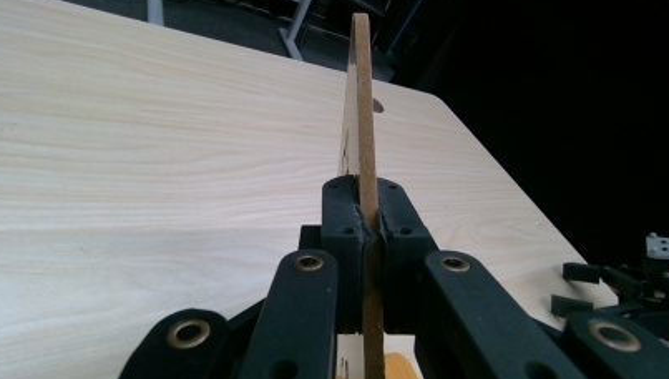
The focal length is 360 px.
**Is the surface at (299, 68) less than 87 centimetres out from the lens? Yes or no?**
yes

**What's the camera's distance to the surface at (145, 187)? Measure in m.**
0.275 metres

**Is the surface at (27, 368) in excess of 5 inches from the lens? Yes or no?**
yes

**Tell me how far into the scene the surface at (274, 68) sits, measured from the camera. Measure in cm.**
51.3 centimetres

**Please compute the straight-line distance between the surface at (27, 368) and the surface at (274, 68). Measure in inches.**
17.1 inches

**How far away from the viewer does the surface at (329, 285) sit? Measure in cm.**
6.6 centimetres

